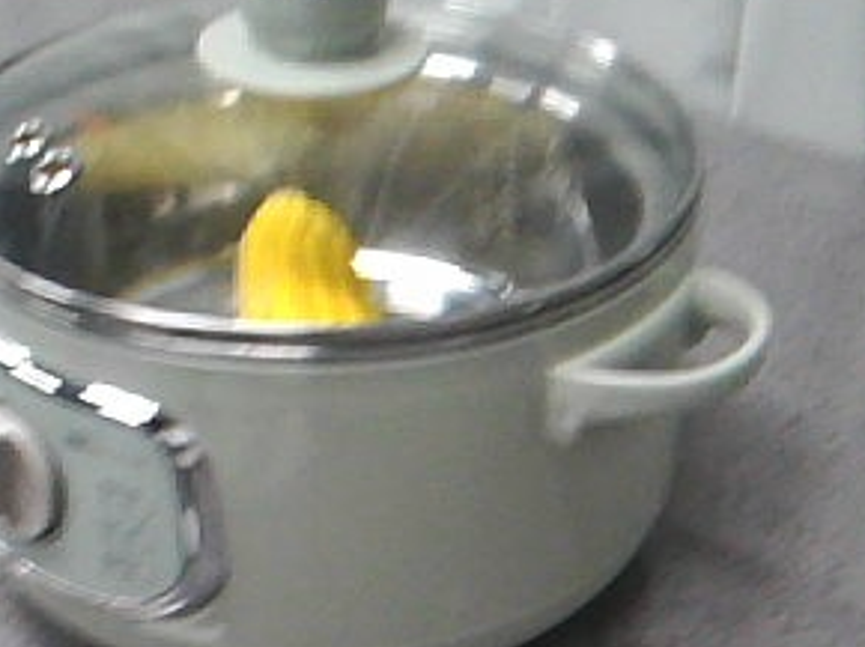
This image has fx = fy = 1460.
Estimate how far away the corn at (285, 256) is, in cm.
52.9
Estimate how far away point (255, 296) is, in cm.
48.7
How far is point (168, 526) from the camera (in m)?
0.393
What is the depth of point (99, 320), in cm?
37.9
